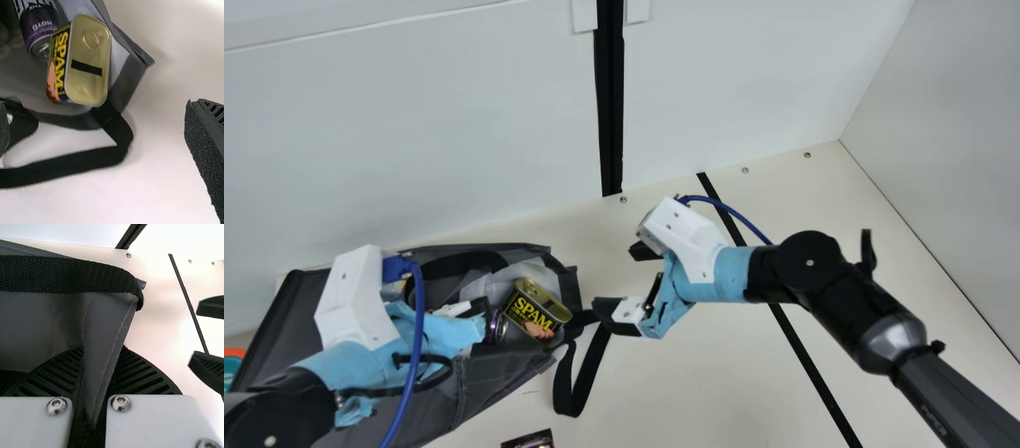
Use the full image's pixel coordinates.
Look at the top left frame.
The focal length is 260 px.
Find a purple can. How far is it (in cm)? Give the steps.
Position in the image: (33, 9)
Edges: (18, 15), (55, 4)
Size in the image = √((55 − 18)² + (15 − 4)²) = 39 px
Real size ≈ 5.1 cm
Depth = focal length × real size / size in the image = 260 × 5.1 / 39 = 34.0 cm
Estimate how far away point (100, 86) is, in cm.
29.7
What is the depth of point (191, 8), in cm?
37.1
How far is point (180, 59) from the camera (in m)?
0.335
